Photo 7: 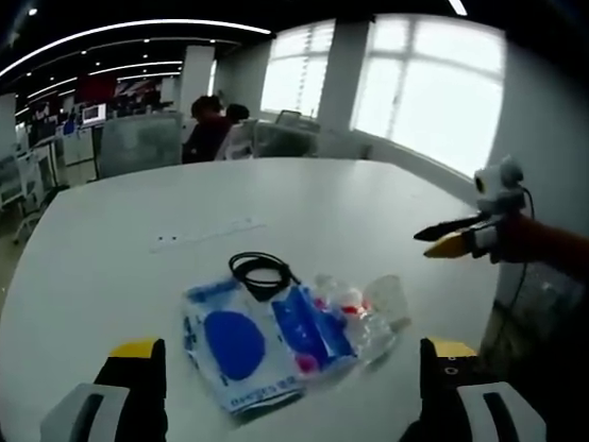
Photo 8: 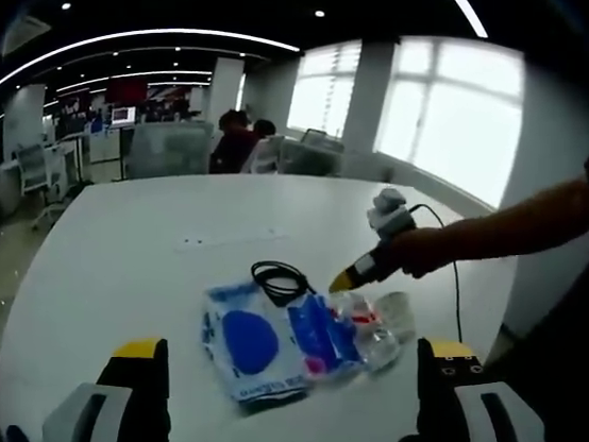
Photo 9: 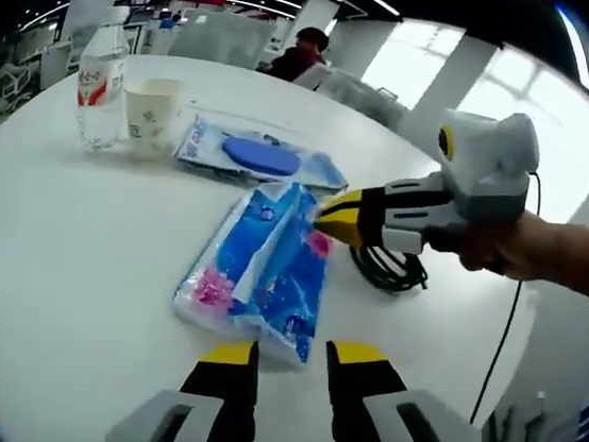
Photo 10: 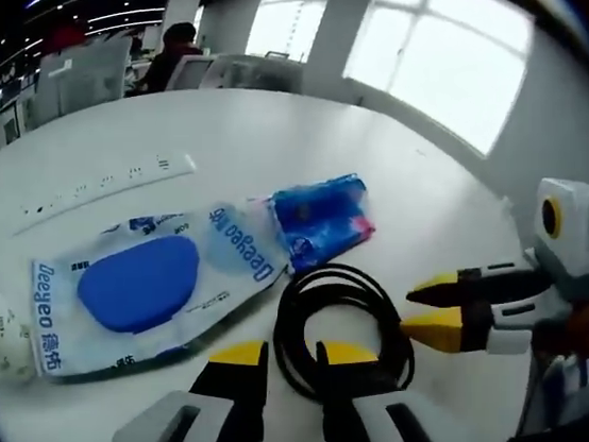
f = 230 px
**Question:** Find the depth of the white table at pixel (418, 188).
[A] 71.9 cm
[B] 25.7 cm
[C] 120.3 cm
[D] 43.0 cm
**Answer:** D

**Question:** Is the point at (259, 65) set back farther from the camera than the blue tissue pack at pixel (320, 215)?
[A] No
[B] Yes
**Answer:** B

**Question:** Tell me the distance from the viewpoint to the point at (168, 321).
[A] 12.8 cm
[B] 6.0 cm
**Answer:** A

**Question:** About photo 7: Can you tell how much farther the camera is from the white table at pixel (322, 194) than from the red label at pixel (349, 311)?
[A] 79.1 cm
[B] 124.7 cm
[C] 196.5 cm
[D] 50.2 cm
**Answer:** D

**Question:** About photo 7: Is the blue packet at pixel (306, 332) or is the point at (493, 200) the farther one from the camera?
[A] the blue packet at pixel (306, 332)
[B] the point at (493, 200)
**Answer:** A

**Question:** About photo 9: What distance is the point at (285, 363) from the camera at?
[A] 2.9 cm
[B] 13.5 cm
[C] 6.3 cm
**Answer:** B

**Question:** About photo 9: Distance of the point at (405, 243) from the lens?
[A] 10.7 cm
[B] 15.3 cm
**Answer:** B

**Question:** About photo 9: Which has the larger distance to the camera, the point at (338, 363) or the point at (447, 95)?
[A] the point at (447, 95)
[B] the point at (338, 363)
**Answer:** A

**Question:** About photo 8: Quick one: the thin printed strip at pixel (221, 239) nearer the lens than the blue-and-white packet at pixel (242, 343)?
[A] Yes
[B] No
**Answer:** B

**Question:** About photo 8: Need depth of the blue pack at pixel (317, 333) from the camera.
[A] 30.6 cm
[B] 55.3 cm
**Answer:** A

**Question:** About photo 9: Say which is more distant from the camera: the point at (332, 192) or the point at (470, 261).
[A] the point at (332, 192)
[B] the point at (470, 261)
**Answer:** A

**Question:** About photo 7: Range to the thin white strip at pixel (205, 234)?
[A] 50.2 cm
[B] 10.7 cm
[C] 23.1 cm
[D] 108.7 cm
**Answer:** A

